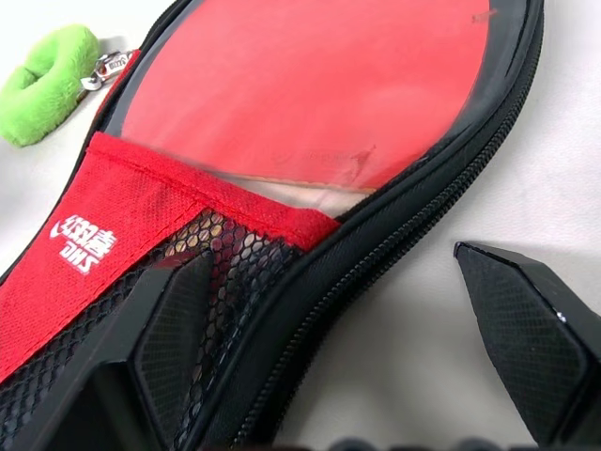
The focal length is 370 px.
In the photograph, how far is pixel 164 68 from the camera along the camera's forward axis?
0.167m

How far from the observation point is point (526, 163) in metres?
0.104

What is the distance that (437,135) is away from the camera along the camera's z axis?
100mm

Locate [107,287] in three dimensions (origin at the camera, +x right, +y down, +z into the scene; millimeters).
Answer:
(-60, 20, 117)

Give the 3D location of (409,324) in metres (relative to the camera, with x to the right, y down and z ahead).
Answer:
(0.030, 0.026, 0.099)

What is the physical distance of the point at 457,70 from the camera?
0.106 metres

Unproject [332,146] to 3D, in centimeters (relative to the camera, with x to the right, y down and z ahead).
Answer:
(1.1, -2.4, 11.2)

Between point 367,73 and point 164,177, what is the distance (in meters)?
0.075

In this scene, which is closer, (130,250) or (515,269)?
(515,269)

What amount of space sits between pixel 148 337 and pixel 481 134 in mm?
97

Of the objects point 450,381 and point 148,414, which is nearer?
point 148,414

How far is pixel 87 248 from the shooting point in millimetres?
126

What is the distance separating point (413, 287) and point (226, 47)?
12.3cm

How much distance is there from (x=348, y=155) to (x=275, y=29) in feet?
0.244

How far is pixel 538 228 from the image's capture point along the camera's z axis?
9.9 centimetres

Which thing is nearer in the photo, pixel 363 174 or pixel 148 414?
pixel 148 414

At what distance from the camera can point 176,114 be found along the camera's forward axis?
0.488 ft

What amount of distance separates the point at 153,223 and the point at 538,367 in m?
0.109

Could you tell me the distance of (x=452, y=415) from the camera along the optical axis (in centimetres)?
8.8

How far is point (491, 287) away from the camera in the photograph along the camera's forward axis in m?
0.084

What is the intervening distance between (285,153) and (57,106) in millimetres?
174
